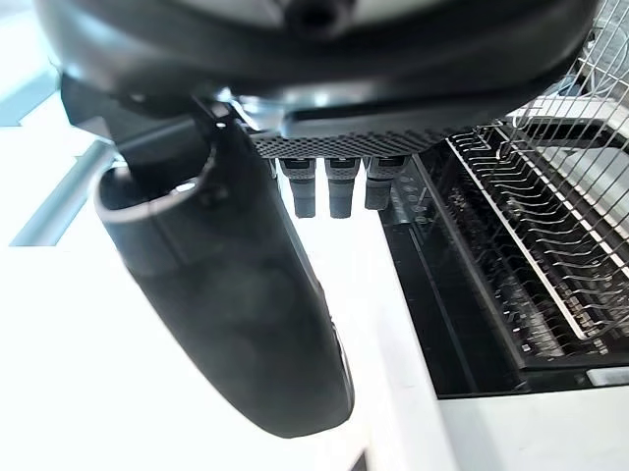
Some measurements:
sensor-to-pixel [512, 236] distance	425 mm
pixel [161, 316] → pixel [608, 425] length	370 mm
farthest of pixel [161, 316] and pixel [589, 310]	Pixel [589, 310]
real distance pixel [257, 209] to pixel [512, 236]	464 mm
